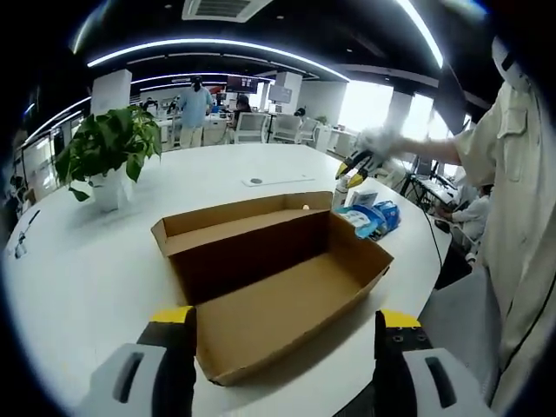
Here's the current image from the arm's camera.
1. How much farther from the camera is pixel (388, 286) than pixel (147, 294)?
102 millimeters
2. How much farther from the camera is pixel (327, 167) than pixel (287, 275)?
592 millimeters
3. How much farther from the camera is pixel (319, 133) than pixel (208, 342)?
3410 millimeters
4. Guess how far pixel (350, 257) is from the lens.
323 millimeters
